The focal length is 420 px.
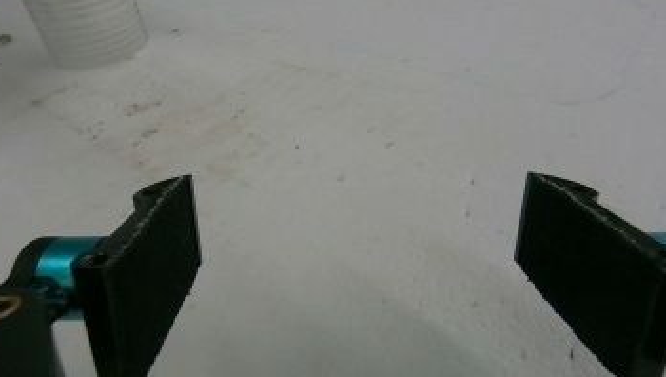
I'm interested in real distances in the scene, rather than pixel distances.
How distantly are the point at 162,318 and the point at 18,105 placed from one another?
0.813ft

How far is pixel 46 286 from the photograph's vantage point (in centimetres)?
6.6

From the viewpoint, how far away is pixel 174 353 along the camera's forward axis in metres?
0.127

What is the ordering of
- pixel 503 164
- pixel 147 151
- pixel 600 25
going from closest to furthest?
1. pixel 503 164
2. pixel 147 151
3. pixel 600 25

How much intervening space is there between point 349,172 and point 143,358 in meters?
0.128

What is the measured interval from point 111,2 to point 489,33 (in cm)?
25.5

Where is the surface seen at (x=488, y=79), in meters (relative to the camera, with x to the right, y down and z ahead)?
(0.088, -0.062, 0.237)

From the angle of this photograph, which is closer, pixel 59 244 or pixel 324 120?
pixel 59 244

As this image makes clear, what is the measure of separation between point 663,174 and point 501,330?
0.106 metres

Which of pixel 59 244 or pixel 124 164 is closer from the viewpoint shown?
pixel 59 244

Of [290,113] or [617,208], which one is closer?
[617,208]

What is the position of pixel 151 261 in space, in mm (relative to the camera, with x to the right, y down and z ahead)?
(-33, 13, 74)

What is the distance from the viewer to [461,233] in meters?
0.157

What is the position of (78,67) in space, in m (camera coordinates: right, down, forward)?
(-0.177, -0.084, 0.276)

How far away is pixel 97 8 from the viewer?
26.0 centimetres

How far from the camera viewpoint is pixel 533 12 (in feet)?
0.994

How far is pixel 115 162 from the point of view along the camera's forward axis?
0.198m

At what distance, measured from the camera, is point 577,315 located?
8.3 cm

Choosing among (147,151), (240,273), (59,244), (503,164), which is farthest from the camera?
(147,151)

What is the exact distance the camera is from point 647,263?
6.5 centimetres

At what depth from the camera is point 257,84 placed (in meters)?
0.247

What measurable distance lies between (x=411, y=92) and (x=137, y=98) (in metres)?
0.163

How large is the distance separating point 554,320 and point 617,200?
0.065 m
